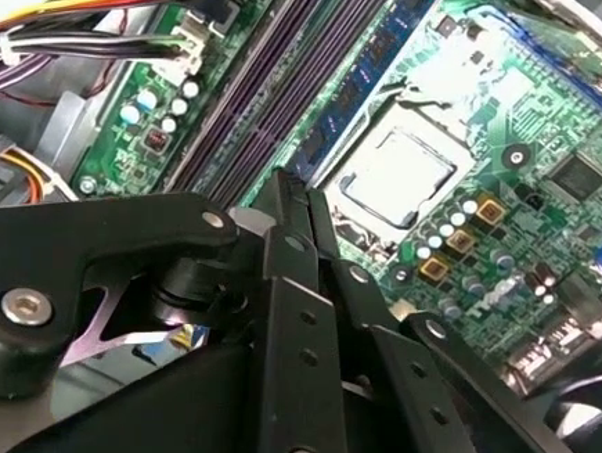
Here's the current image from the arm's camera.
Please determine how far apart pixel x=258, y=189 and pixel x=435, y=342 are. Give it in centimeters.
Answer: 14.1 centimeters
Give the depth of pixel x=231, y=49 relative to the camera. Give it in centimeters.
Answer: 21.6 centimeters
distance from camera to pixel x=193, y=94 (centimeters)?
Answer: 21.5 centimeters
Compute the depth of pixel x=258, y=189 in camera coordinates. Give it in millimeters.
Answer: 246 millimeters
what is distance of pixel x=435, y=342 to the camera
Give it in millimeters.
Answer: 121 millimeters
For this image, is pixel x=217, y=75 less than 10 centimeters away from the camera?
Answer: No
